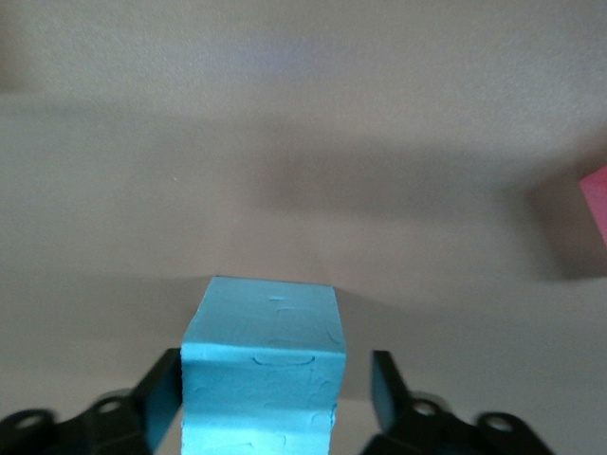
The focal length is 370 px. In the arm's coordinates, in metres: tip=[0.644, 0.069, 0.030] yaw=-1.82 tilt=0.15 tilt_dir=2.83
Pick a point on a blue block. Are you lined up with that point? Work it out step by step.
Blue block: pixel (264, 345)
Spot straight below the gripper: (281, 362)
Offset right in the image ≈ -0.004 m
Offset up in the image ≈ 0.024 m
Image right, in the arm's axes = (cos(yaw), sin(yaw)) = (cos(-1.82), sin(-1.82)) = (-0.247, -0.969)
Image up, in the arm's axes = (-sin(yaw), cos(yaw)) = (0.969, -0.247)
Move = offset right × image right + offset up × image up = -0.004 × (-0.247, -0.969) + 0.024 × (0.969, -0.247) = (0.024, -0.002) m
Target = tip + move = (0.644, 0.069) + (0.024, -0.002) = (0.668, 0.067) m
Length of the move = √(0.024² + (-0.002)²) = 0.024 m
Lined up (within 0.02 m)? 0.024 ≥ 0.02, so no
